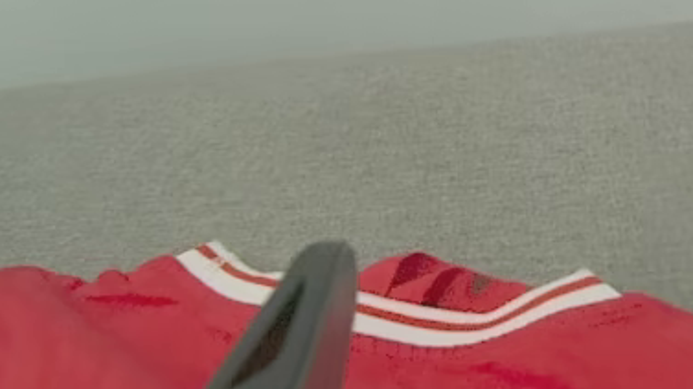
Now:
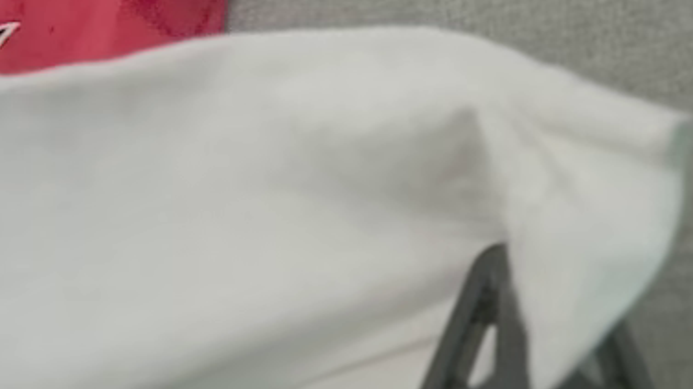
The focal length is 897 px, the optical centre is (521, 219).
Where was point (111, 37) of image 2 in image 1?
out of view
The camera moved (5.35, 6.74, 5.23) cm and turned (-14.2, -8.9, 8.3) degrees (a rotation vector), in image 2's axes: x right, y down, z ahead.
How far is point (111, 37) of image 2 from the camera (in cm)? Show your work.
Match in image 1: out of view, so can't triangulate
Depth by eye ≈ 19.7 cm
